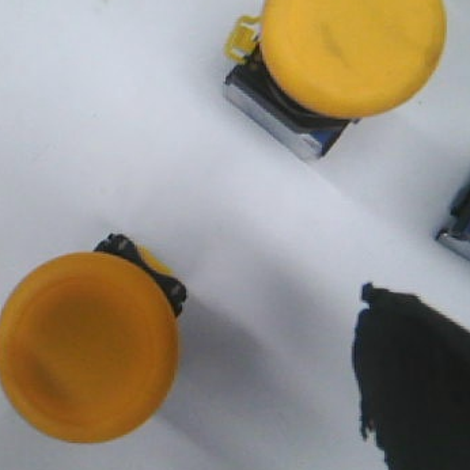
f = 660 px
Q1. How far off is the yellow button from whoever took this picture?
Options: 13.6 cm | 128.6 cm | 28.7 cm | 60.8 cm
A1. 13.6 cm

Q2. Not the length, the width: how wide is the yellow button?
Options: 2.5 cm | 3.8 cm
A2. 3.8 cm

